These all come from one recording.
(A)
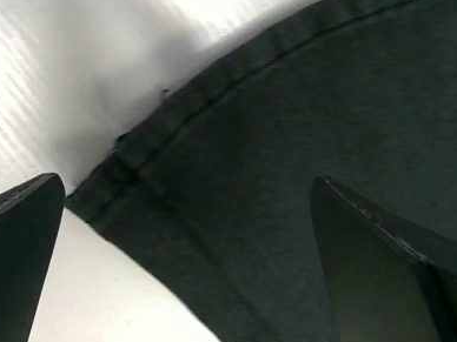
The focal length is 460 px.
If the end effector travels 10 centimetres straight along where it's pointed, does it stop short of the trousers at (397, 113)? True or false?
false
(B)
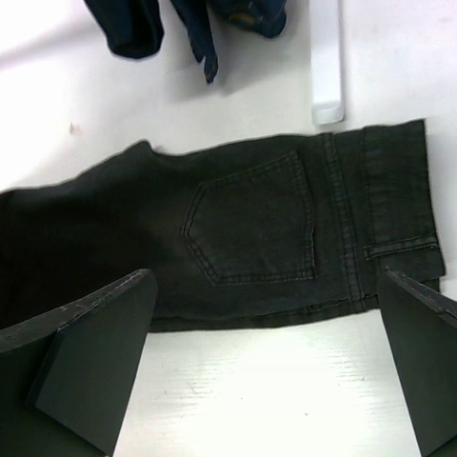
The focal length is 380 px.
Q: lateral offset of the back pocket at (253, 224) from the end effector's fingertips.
1.1 centimetres to the left
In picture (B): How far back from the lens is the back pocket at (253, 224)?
35.8 centimetres
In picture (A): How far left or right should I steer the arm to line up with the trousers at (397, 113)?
9.9 centimetres to the right
